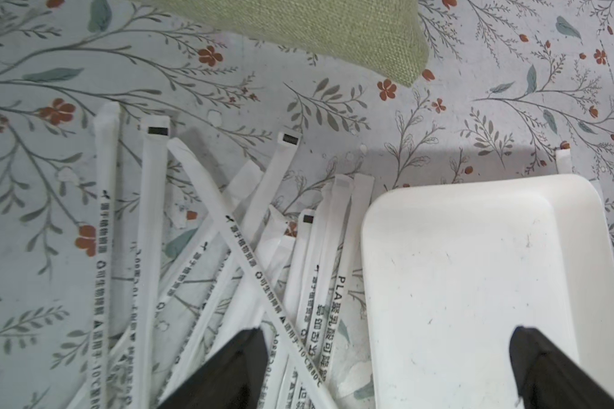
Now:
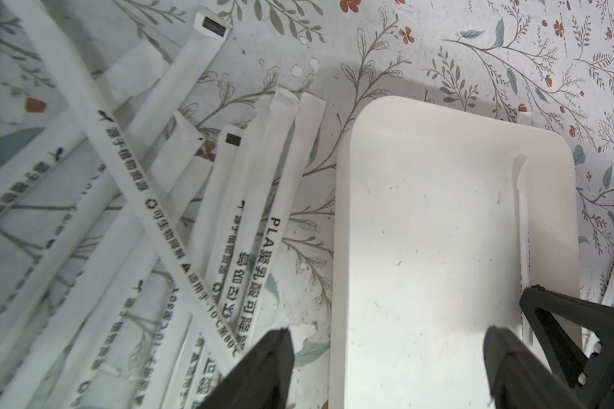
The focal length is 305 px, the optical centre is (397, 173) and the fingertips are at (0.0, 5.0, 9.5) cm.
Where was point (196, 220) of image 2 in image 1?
[287, 282]
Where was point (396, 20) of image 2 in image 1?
[428, 95]
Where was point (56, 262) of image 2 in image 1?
[207, 318]
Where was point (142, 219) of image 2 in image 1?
[254, 286]
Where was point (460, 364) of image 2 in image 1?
out of view
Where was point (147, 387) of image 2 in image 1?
[263, 406]
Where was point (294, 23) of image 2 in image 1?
[346, 120]
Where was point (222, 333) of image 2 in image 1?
[309, 368]
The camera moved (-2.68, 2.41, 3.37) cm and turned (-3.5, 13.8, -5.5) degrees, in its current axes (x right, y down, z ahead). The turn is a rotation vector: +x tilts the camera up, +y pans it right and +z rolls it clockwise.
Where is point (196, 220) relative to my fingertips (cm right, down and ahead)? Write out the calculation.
In image 1: (287, 282)
Lens distortion: small, but non-square pixels can throw off triangulation
Depth by eye ≈ 14.0 cm
Right of the camera ≈ -9.2 cm
Down from the camera ≈ 2.0 cm
From the fingertips = (right, down, depth) - fingertips = (-9.2, 2.0, 14.0) - (0.0, 5.0, 9.5) = (-9.2, -3.0, 4.5) cm
Between the fingers? no
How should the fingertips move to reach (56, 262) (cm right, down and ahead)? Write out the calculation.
In image 1: (207, 318)
Lens distortion: small, but non-square pixels can throw off triangulation
Depth by eye ≈ 11.6 cm
Right of the camera ≈ -13.0 cm
Down from the camera ≈ 3.2 cm
From the fingertips = (right, down, depth) - fingertips = (-13.0, 3.2, 11.6) - (0.0, 5.0, 9.5) = (-13.0, -1.8, 2.1) cm
Between the fingers? no
